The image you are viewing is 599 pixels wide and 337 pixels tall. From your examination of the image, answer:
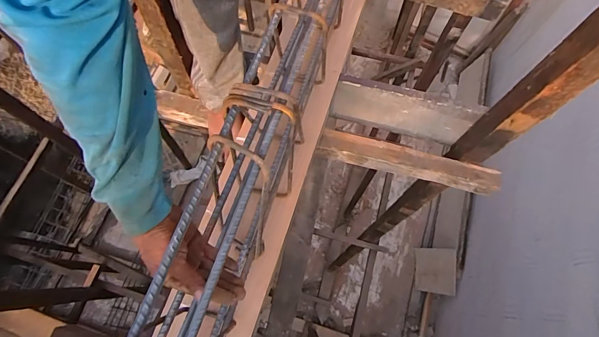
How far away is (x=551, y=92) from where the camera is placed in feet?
1.78

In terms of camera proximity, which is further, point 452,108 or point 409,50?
point 409,50

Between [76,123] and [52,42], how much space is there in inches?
3.14

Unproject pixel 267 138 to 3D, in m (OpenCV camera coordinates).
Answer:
(-0.038, -0.036, 0.434)

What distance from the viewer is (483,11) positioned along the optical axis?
1.05m

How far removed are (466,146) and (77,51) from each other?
71.7 cm

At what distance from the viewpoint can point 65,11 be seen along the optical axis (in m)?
0.26

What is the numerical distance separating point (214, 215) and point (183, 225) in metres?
0.13

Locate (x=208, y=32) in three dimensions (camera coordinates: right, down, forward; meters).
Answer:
(-0.156, -0.232, 0.609)

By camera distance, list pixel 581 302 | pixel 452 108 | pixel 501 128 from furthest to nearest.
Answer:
pixel 581 302 → pixel 452 108 → pixel 501 128

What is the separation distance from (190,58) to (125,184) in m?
0.46

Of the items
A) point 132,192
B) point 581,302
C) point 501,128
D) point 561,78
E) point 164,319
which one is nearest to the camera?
point 132,192

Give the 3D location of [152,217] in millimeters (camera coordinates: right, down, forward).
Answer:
(-165, 55, 401)

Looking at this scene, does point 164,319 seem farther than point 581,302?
No

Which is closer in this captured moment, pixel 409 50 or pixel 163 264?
pixel 163 264

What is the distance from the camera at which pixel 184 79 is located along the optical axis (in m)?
0.79

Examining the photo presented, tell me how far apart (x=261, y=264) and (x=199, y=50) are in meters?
0.39

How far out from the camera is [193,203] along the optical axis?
1.321 feet

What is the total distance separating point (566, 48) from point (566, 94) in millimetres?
70

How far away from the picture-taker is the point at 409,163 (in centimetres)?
80.0

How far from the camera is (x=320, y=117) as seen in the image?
0.71 meters

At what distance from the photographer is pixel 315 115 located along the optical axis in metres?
0.71

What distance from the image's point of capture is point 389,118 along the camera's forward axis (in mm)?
853
